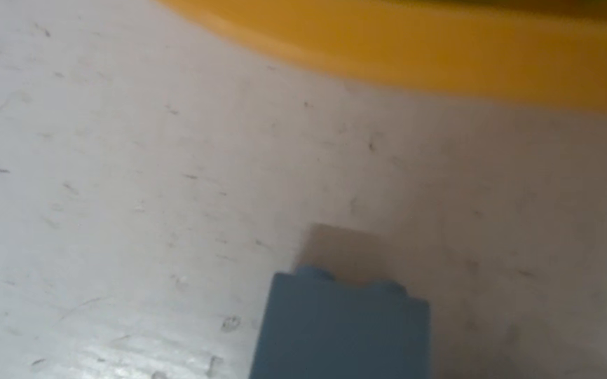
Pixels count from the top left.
**Question:** What is the Euclidean distance between point (427, 241) and point (449, 239)? (Unit: millimetres) Tell me briefly.
**Answer:** Straight-line distance, point (427, 241) to point (449, 239): 5mm.

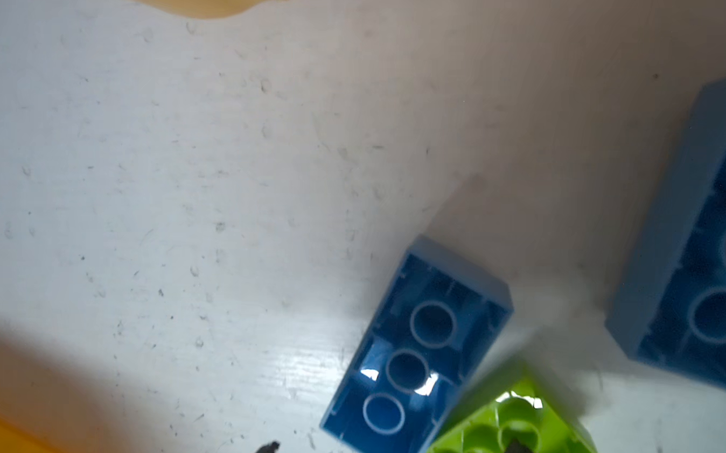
**Question:** What is the Euclidean distance between point (677, 218) and point (570, 239)? (Unit: millimetres) Tell me briefly.
**Answer:** Straight-line distance, point (677, 218) to point (570, 239): 28mm.

